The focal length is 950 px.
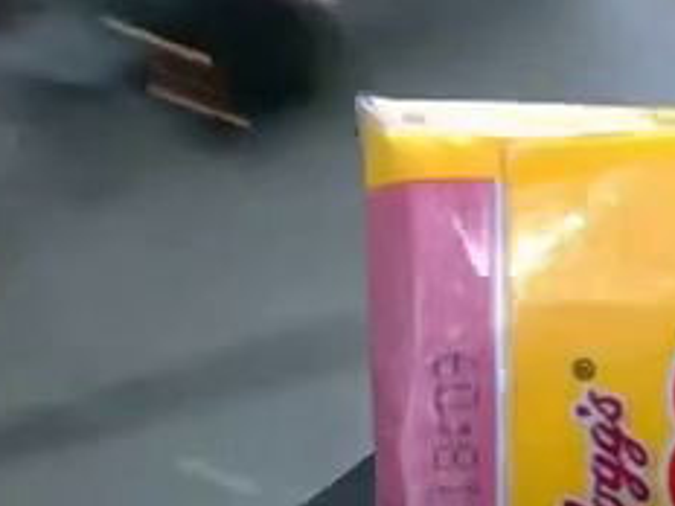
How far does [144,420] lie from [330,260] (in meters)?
0.531

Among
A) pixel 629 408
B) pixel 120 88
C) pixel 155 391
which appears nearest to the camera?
pixel 629 408

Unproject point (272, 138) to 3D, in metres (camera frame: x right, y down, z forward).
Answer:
(-0.162, -0.305, 2.625)

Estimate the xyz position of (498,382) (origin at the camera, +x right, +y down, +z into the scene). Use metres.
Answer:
(0.013, 0.010, 0.073)

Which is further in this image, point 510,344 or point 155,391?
point 155,391

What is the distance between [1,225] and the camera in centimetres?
285.8

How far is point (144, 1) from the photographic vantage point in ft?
8.582

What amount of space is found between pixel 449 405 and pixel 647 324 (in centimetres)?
1.7

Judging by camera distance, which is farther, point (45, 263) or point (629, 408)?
point (45, 263)

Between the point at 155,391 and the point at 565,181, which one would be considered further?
the point at 155,391

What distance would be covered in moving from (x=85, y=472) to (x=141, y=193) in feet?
2.907

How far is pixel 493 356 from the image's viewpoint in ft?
0.240

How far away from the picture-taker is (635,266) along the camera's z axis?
73mm

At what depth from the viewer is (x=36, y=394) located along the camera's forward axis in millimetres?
2287

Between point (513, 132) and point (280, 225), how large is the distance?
228.2 cm

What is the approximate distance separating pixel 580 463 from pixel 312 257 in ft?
7.062

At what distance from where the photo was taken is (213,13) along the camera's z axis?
8.533ft

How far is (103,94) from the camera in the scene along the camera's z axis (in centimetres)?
308.0

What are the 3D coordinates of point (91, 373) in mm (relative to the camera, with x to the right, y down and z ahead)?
(-549, 280, 2259)

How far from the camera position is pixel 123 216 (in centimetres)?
263.5

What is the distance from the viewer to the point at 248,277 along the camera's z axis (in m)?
2.263

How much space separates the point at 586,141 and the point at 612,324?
15mm

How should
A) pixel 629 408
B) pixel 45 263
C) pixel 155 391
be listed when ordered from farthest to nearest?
pixel 45 263 → pixel 155 391 → pixel 629 408
